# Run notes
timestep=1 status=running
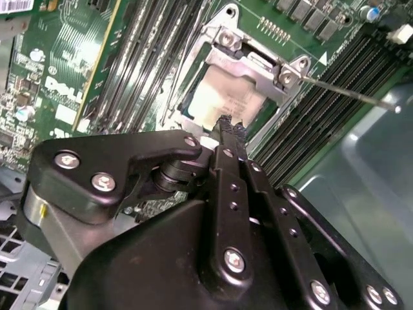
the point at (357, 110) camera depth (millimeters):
177
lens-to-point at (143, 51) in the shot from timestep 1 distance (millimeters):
158
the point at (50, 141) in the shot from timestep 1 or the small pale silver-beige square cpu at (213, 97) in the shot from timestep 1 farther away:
small pale silver-beige square cpu at (213, 97) in the shot from timestep 1
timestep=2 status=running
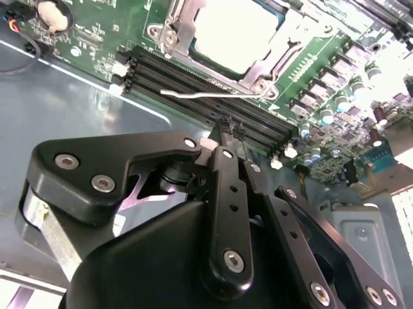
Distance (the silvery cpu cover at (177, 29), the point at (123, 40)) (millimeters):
46
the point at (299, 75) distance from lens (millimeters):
175
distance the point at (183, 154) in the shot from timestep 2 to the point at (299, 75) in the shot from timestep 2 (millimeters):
115
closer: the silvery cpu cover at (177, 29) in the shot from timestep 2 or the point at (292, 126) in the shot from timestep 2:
silvery cpu cover at (177, 29) in the shot from timestep 2
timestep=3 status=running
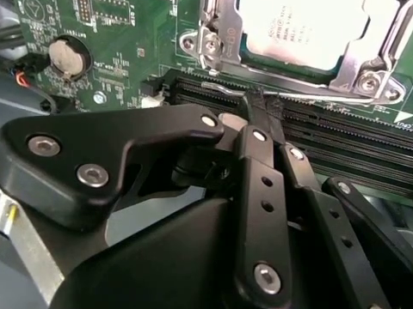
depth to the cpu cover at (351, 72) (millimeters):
134
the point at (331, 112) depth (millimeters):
156
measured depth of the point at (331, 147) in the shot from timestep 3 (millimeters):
168
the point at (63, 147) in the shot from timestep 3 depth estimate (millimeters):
76
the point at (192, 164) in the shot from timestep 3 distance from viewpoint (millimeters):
109
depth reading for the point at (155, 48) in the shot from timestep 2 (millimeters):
181
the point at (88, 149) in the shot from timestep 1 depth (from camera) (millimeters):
79
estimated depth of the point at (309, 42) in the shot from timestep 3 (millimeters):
131
